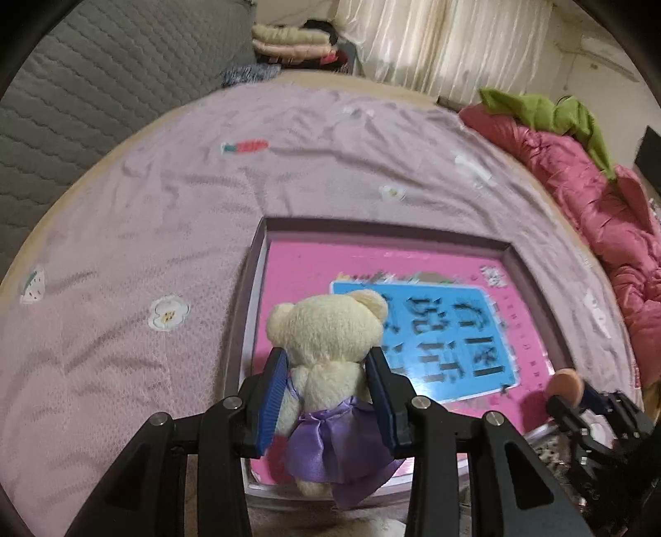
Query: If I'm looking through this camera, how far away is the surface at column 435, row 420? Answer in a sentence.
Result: The distance from the camera to the surface at column 435, row 420 is 6.5 centimetres.
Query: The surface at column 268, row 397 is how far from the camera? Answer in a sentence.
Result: The distance from the camera to the surface at column 268, row 397 is 8.3 centimetres.
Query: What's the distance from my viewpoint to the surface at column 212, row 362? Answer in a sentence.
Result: Relative to the camera, the surface at column 212, row 362 sits at a depth of 16.4 centimetres.
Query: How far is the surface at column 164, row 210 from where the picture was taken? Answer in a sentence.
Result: The distance from the camera to the surface at column 164, row 210 is 24.4 centimetres.
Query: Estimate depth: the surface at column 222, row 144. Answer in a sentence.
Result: The distance between the lens and the surface at column 222, row 144 is 34.6 centimetres.
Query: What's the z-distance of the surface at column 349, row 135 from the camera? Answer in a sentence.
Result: In this image, the depth of the surface at column 349, row 135 is roughly 40.4 centimetres.
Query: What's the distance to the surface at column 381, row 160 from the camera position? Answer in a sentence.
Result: The surface at column 381, row 160 lies at roughly 36.0 centimetres from the camera.
